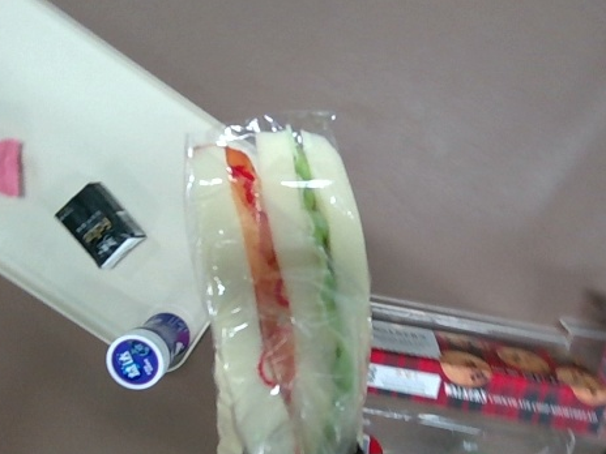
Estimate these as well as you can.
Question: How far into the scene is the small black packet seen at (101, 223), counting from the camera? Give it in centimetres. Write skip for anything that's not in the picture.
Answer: Approximately 51.8 cm

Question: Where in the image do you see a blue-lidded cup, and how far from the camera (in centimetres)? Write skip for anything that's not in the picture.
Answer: (144, 352), 46.9 cm

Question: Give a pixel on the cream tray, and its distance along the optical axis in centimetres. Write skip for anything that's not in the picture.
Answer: (76, 114), 53.7 cm

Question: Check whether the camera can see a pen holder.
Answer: No

